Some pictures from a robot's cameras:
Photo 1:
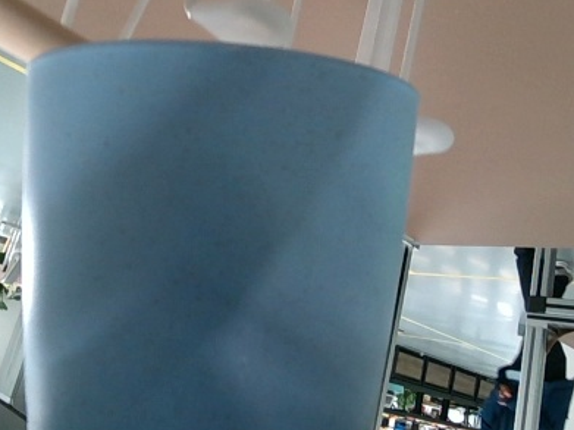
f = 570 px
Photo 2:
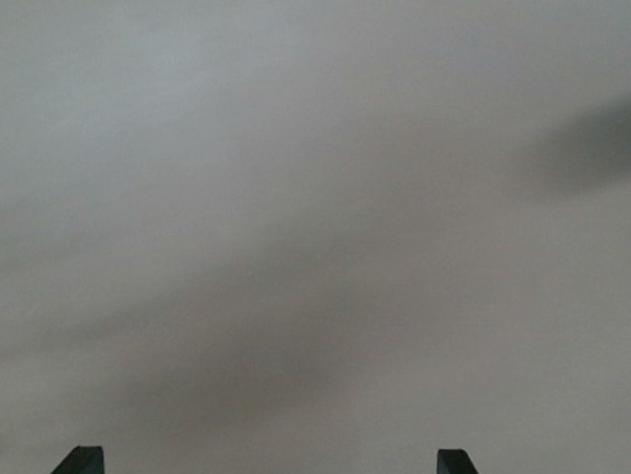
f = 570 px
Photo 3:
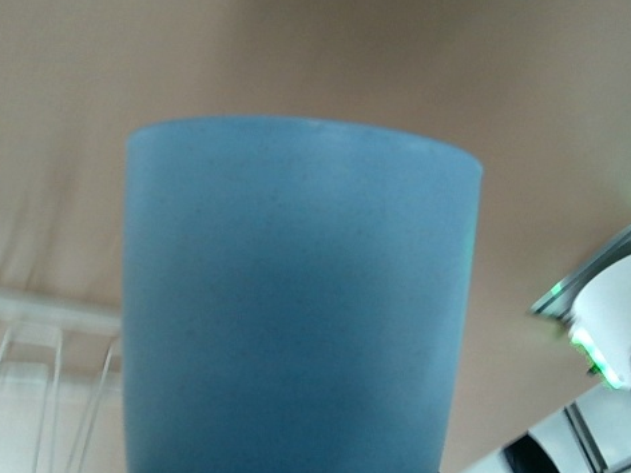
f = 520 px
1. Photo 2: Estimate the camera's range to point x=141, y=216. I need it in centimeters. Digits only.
53.5
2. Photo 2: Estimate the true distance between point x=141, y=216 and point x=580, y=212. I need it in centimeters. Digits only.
46.2
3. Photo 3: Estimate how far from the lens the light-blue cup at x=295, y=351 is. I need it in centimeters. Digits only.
8.6
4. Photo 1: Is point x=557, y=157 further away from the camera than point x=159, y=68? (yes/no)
yes
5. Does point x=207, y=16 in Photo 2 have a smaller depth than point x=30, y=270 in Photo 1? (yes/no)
no
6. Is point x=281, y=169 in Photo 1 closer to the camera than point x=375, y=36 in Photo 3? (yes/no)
yes
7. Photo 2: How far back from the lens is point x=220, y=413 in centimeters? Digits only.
58.0
